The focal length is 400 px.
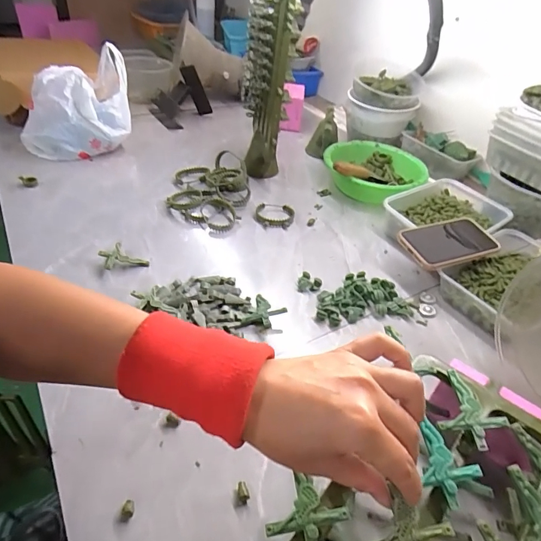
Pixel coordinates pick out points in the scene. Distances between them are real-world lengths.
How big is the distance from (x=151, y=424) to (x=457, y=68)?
37.24 inches

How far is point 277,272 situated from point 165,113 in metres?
0.642

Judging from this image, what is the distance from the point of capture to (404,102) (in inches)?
33.43

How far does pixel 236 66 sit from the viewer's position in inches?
41.57

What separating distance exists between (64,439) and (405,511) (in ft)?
1.011

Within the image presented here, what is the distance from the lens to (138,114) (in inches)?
40.77

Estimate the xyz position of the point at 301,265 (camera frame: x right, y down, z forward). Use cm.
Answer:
(4.8, -0.8, 62.0)

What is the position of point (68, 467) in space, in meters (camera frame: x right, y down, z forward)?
(-0.183, 0.178, 0.369)

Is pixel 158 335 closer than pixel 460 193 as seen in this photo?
Yes

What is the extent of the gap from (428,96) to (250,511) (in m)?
0.887

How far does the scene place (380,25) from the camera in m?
1.071

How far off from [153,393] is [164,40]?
4.705 ft

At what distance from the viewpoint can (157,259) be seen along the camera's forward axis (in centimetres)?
61.3

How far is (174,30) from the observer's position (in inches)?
53.72

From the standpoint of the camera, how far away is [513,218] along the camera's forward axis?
27.77 inches

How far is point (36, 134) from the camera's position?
80.8 cm

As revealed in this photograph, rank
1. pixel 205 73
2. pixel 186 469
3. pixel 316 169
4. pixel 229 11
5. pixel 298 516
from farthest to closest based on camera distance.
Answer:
pixel 229 11 → pixel 205 73 → pixel 316 169 → pixel 186 469 → pixel 298 516

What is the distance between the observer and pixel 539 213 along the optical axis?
26.85 inches

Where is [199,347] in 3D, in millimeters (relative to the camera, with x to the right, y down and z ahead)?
(-46, 49, 259)

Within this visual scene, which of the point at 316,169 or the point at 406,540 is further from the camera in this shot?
the point at 316,169

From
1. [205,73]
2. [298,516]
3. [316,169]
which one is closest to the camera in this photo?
[298,516]

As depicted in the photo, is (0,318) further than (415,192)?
No

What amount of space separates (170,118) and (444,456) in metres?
0.962
